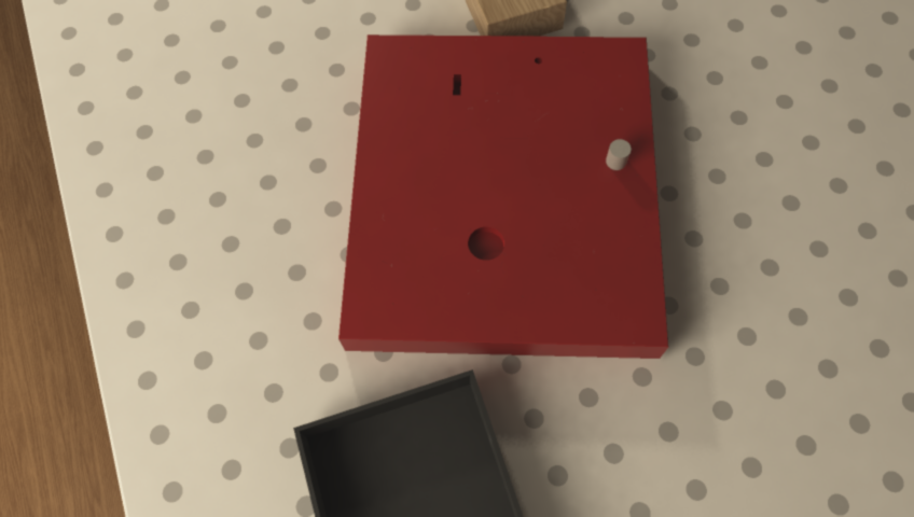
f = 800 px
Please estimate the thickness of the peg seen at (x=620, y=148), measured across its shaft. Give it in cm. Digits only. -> 1.2
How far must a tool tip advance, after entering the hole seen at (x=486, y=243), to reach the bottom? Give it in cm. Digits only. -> 0.7
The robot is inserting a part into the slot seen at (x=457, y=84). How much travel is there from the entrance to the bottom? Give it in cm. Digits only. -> 0.9
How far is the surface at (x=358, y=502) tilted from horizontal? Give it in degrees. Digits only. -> 0
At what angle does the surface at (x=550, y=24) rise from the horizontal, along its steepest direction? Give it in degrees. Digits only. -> 90
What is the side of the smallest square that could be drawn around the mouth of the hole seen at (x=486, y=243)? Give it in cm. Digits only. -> 2.2
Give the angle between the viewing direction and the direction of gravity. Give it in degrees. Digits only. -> 23
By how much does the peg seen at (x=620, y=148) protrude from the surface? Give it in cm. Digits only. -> 1.5
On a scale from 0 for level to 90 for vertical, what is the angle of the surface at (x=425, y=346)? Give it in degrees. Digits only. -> 89
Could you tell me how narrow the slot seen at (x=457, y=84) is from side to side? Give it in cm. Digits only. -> 0.5
